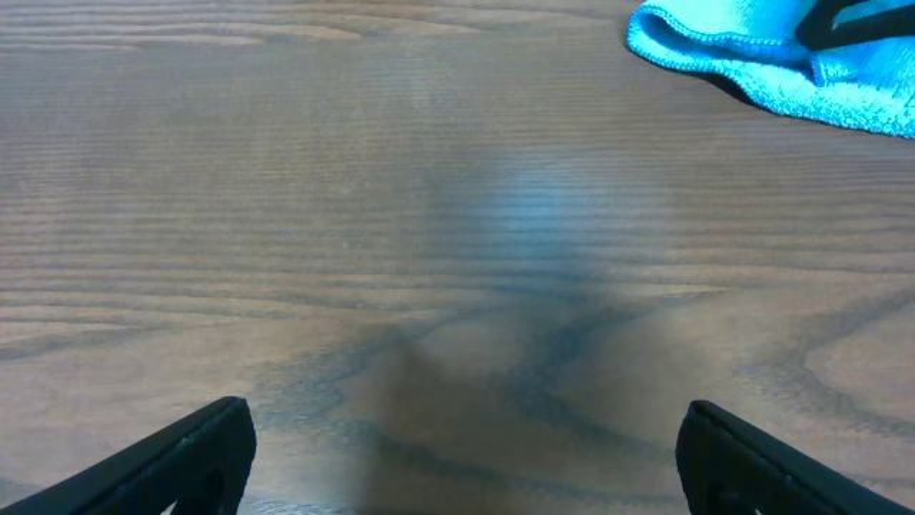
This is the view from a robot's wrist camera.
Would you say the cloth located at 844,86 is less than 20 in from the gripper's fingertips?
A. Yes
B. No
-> A. Yes
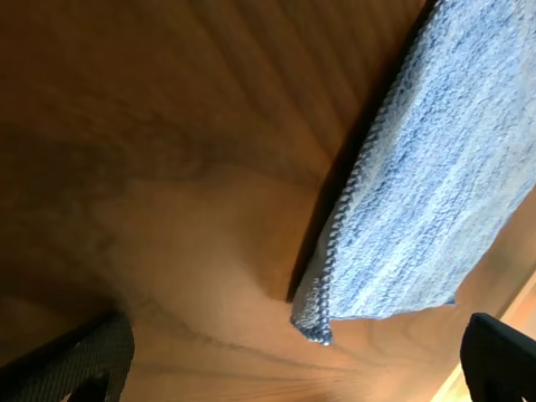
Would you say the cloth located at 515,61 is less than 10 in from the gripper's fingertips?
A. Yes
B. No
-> A. Yes
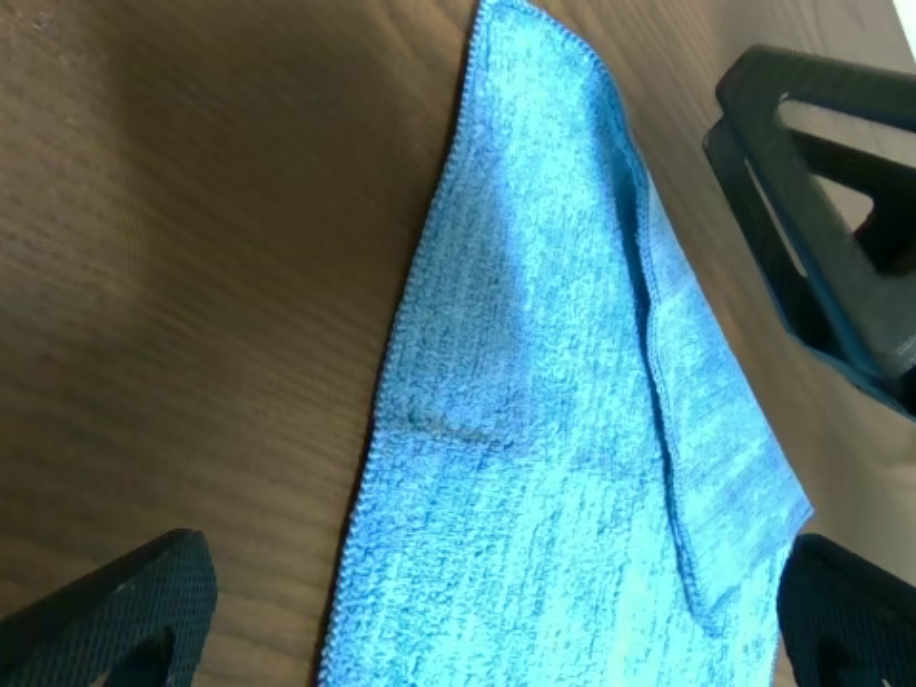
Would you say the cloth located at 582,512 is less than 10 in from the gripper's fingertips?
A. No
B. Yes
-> B. Yes
